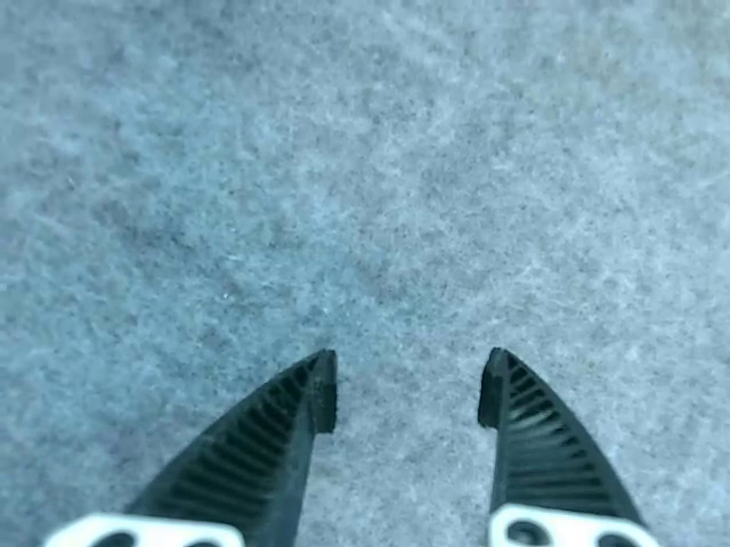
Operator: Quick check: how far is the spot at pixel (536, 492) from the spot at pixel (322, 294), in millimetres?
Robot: 74
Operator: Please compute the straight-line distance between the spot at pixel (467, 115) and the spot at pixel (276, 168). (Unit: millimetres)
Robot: 56
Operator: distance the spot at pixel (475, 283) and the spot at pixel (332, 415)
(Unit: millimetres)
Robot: 54
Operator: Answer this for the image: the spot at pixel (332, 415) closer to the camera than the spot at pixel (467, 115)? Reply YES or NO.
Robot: YES
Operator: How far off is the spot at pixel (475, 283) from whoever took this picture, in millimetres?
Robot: 142
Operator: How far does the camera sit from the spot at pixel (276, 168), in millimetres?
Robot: 139
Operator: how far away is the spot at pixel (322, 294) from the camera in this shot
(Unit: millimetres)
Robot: 137
